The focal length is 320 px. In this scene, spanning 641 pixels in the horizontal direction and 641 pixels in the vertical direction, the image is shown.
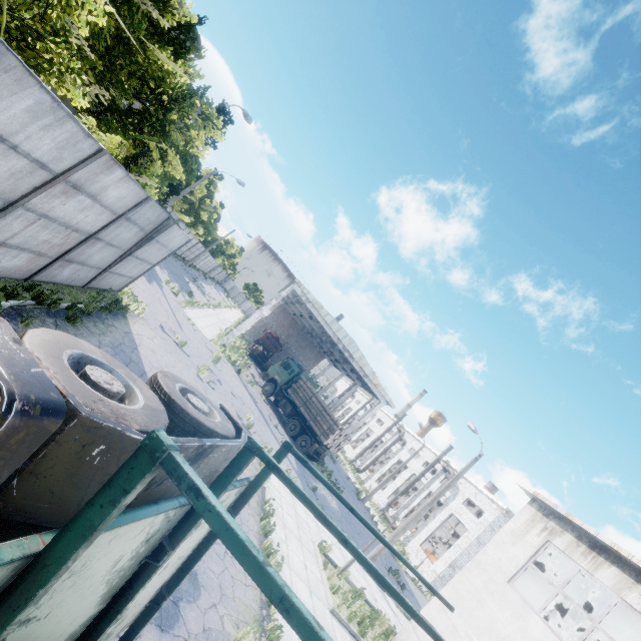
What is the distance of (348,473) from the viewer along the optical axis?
4116 cm

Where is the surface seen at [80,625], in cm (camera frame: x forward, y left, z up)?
(246, 184, -234)

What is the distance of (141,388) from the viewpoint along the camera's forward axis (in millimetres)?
3039

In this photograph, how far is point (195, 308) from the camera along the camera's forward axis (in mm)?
27953

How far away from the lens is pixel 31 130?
4.67 metres

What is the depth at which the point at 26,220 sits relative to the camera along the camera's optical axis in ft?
20.7

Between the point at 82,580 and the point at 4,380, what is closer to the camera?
the point at 4,380

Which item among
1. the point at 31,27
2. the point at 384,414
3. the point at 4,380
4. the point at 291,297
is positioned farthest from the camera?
the point at 384,414

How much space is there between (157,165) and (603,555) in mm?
19670

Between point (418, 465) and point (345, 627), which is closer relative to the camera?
point (345, 627)

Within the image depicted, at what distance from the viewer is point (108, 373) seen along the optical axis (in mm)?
2768

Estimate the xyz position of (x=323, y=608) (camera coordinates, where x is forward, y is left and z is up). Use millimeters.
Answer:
(9758, -76, -8767)

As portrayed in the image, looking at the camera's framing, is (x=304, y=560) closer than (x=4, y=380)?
No

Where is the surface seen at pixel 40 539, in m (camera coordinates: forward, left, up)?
(1.52, 1.33, -1.04)

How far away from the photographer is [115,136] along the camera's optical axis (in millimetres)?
10773

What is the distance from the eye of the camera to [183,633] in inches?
200

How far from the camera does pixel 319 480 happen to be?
4039mm

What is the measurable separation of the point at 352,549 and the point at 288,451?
1.78m

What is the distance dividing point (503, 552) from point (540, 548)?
1.27m

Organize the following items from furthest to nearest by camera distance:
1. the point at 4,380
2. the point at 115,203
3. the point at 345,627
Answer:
the point at 345,627, the point at 115,203, the point at 4,380

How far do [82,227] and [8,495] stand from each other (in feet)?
26.0

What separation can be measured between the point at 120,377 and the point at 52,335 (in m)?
0.63

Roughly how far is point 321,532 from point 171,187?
16.9 m
